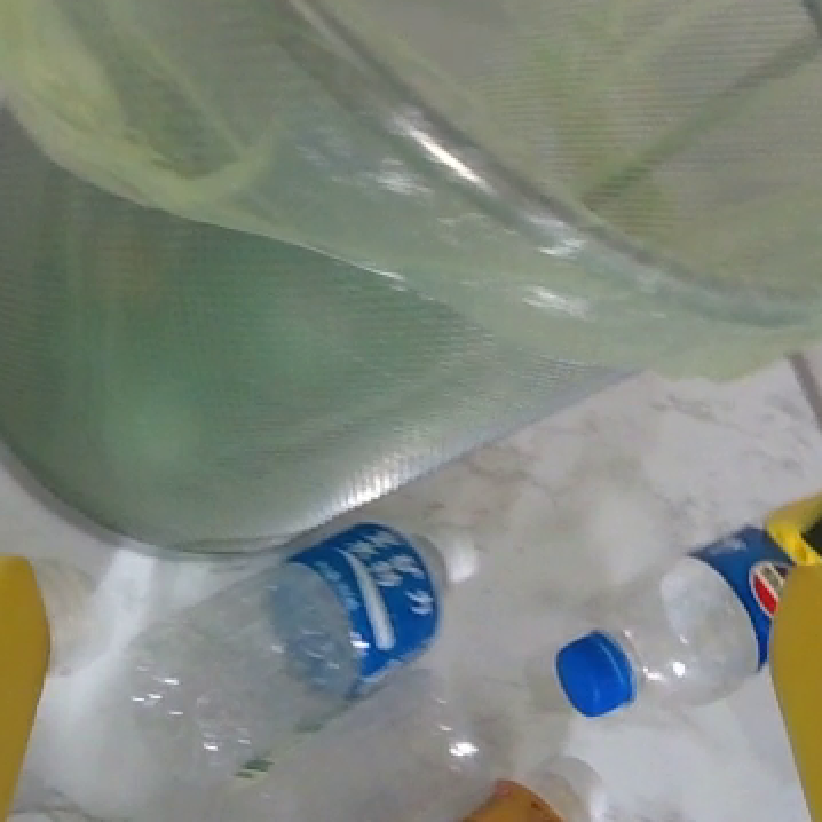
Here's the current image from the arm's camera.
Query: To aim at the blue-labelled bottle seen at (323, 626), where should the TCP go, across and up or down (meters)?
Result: left: 0.035, down: 0.207
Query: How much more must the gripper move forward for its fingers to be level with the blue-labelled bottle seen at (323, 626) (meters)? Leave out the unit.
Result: 0.184
